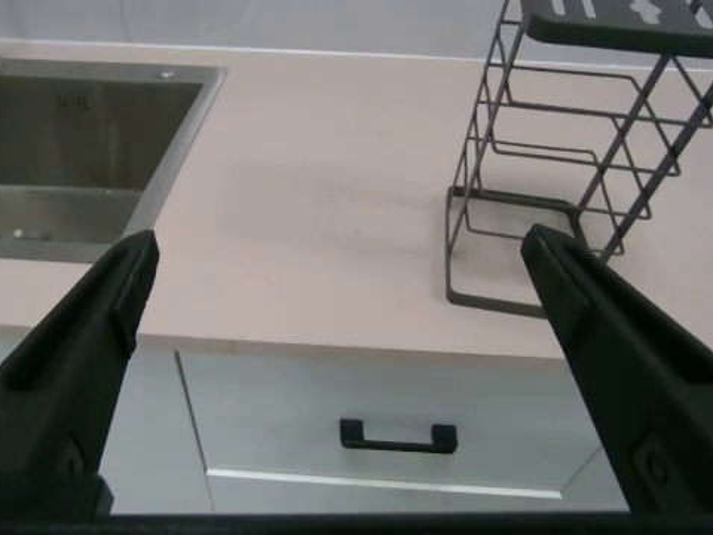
> is the spot at pixel 55,170 further away than 140 centimeters from cam
True or false?
False
> Distance from the spot at pixel 207,421 to the spot at pixel 89,201? (in centimetres) Number only.
41.6
> How far does the spot at pixel 207,421 lie from the point of view of this shot? (in centimetres) Number only.
39.7
